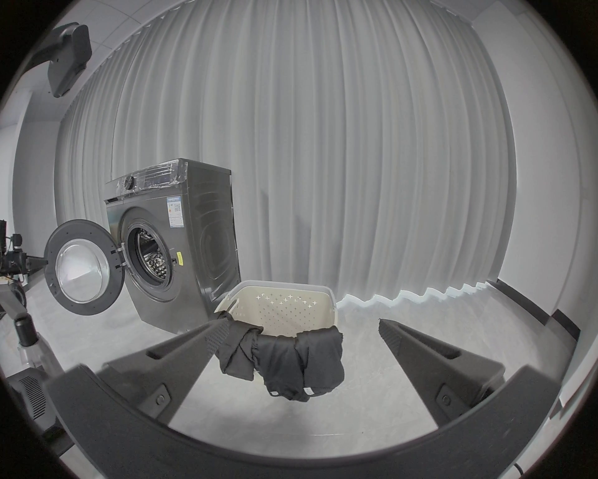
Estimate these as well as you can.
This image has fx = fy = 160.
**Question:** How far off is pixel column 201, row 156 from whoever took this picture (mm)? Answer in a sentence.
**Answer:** Pixel column 201, row 156 is at a depth of 890 mm.

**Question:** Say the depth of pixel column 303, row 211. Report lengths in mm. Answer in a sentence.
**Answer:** The camera sees pixel column 303, row 211 at a depth of 886 mm.

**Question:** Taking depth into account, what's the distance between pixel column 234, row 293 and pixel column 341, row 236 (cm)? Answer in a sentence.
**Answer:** As the crow flies, pixel column 234, row 293 to pixel column 341, row 236 is 62.4 cm.

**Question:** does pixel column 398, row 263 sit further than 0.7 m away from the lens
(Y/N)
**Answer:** Y

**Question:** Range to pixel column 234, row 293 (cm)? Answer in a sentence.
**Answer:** The z-distance from the camera to pixel column 234, row 293 is 58.2 cm.

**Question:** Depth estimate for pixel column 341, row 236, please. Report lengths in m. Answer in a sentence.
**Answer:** Pixel column 341, row 236 has a depth from the camera of 0.898 m.

